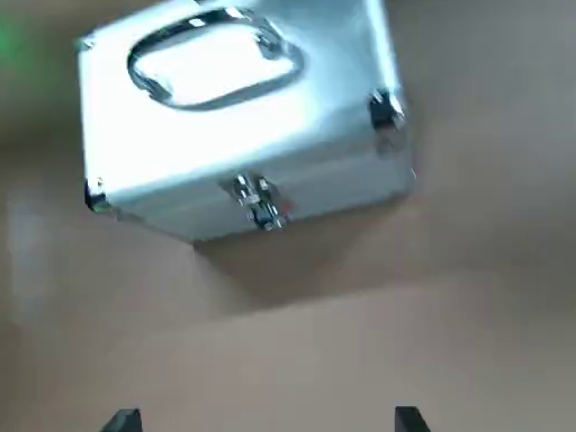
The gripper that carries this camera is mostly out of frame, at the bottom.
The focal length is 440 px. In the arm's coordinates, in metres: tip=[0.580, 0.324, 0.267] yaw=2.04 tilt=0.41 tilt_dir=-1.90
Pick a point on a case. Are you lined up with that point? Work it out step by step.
Case: at (243, 108)
Where the gripper would land: (370, 364)
Offset right in the image ≈ -0.059 m
Offset up in the image ≈ 0.184 m
Image right, in the arm's axes = (cos(yaw), sin(yaw)) = (cos(2.04), sin(2.04)) = (-0.452, 0.892)
Image up, in the arm's axes = (-sin(yaw), cos(yaw)) = (-0.892, -0.452)
Move = offset right * image right + offset up * image up = -0.059 * (-0.452, 0.892) + 0.184 * (-0.892, -0.452) = (-0.137, -0.136) m
Goal = tip + move = (0.580, 0.324) + (-0.137, -0.136) = (0.443, 0.188) m
Length of the move = sqrt((-0.137)^2 + (-0.136)^2) = 0.193 m
Lined up (within 0.02 m)? 0.193 >= 0.02, so no
